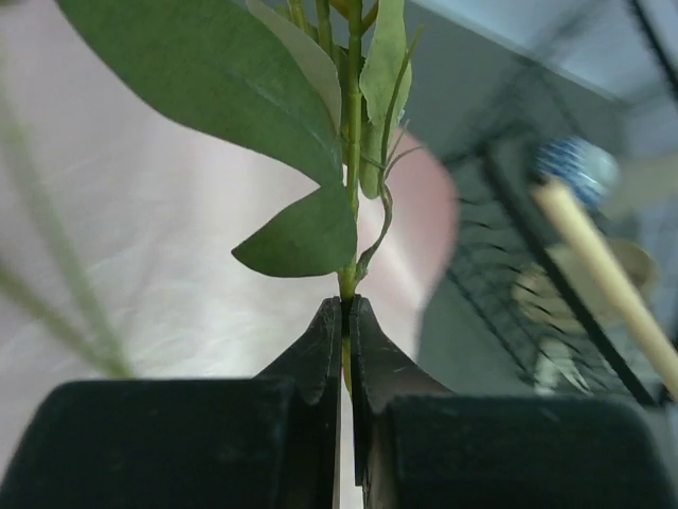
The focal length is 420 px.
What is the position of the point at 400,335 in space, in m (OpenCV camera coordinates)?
(0.058, 0.083, 0.426)

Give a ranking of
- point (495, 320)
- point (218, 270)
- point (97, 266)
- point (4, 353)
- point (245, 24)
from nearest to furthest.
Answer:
point (245, 24)
point (4, 353)
point (97, 266)
point (218, 270)
point (495, 320)

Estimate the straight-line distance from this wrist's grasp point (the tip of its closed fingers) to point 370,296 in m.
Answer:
0.266

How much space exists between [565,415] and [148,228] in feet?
1.084

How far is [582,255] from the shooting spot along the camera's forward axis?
0.924 ft

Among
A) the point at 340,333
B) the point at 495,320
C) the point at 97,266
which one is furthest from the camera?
the point at 495,320

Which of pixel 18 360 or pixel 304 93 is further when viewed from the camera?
pixel 18 360

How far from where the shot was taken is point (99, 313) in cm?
28.9

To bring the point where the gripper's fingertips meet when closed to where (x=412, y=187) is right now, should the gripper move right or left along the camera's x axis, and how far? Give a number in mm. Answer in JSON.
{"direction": "right", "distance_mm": 65}

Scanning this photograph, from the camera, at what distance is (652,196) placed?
1.896 feet

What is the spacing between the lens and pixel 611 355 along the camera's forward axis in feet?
1.153

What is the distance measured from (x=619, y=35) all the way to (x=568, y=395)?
2.558 feet

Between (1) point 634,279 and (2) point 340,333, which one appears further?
(1) point 634,279

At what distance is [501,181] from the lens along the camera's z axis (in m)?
0.301

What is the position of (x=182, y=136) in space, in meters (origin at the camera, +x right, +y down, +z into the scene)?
(-0.134, -0.098, 0.340)

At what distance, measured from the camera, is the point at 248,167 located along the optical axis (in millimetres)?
368

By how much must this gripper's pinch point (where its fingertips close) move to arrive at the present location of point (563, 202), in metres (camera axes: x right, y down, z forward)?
(0.141, -0.054, 0.118)

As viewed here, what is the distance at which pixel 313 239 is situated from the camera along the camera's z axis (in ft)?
0.376

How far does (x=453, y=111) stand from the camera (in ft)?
1.727

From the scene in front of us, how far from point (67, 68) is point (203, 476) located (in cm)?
36.9

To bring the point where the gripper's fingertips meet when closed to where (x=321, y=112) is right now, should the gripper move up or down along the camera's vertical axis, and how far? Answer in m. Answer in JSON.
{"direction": "up", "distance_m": 0.056}

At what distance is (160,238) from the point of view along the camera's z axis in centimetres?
31.9

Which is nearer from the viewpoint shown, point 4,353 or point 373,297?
point 4,353

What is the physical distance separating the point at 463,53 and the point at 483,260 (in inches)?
11.37

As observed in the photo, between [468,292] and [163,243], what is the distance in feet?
1.099

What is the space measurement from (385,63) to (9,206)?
285 millimetres

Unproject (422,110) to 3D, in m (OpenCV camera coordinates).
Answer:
(0.094, -0.174, 0.499)
